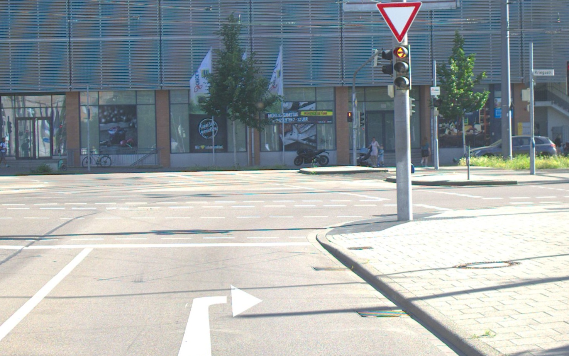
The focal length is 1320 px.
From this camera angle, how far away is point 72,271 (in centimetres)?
1617

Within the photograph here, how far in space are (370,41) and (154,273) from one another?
63.6 m

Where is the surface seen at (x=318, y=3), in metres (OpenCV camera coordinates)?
(1.99, -10.24, 78.31)

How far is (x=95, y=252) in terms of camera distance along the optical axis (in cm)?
1877

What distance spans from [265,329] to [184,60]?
2670 inches

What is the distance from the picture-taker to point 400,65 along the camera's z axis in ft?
258

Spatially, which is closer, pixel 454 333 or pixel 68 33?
pixel 454 333

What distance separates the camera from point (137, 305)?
42.8 ft

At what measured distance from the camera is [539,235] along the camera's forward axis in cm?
1930

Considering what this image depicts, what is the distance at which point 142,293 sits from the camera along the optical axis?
552 inches

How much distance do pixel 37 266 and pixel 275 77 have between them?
6194 centimetres

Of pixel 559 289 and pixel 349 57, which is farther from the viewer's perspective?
pixel 349 57

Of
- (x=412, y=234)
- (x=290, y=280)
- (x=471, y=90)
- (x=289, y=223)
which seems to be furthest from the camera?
(x=471, y=90)

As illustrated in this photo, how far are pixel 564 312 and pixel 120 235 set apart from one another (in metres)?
11.6

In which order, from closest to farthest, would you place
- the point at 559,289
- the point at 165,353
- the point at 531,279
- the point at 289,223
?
the point at 165,353 → the point at 559,289 → the point at 531,279 → the point at 289,223

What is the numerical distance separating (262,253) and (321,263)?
1678mm

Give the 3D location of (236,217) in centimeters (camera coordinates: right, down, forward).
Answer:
(-96, 79, 2642)

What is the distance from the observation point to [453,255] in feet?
55.6

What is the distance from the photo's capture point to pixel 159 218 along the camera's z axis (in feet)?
85.7

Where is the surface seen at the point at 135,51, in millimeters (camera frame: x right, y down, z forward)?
(-8804, -7429, 78219)

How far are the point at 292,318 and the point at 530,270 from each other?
3.87 meters

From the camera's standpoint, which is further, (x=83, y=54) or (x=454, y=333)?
(x=83, y=54)

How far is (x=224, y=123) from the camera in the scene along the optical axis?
79095 millimetres
